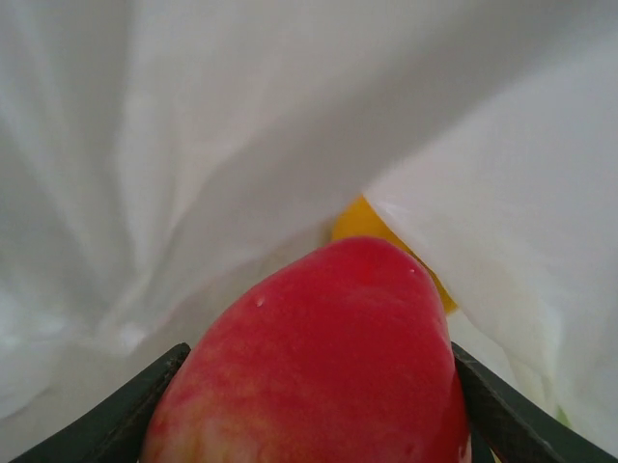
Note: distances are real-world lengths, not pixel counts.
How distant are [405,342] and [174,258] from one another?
0.384 ft

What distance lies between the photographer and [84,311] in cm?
13.1

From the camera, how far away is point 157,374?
0.069 metres

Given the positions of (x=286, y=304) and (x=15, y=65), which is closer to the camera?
(x=286, y=304)

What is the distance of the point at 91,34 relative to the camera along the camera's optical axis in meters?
0.172

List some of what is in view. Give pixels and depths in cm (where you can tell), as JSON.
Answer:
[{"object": "orange fruit", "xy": [372, 224]}, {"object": "red fruit", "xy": [310, 386], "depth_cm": 6.0}]

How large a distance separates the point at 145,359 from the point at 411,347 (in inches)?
4.25

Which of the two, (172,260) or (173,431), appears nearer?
(173,431)

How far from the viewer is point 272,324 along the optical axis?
69 mm

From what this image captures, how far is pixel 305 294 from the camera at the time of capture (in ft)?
0.243

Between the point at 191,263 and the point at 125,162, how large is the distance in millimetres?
52

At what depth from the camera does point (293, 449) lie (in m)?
0.054

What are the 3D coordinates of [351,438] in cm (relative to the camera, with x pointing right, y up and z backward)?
(0.7, -3.0, -5.6)

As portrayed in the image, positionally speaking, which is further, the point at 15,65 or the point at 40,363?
the point at 15,65

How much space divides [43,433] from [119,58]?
6.17 inches

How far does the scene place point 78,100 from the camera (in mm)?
158

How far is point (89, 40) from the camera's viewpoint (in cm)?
17.1

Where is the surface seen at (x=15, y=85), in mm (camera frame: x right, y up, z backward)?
(-113, 57, -145)
